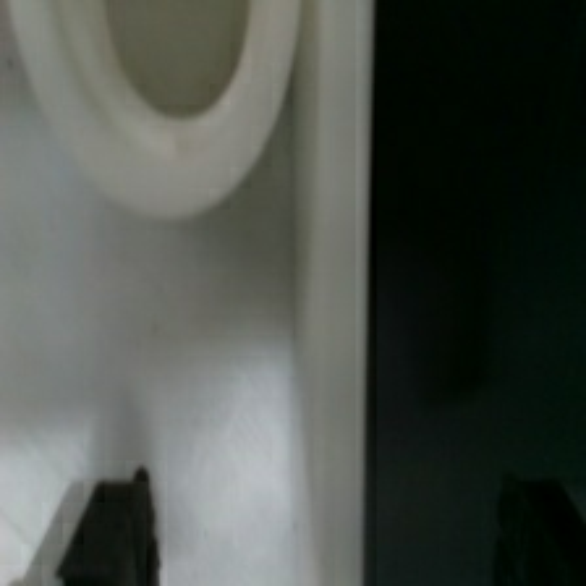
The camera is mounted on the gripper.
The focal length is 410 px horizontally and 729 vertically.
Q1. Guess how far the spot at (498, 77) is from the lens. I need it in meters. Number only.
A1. 0.080

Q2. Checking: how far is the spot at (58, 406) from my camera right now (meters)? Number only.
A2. 0.087

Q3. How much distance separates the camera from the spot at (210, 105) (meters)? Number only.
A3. 0.082

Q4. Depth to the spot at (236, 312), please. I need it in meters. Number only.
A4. 0.090

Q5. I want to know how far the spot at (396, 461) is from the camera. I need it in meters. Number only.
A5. 0.090

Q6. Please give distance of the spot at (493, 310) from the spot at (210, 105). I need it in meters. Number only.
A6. 0.063

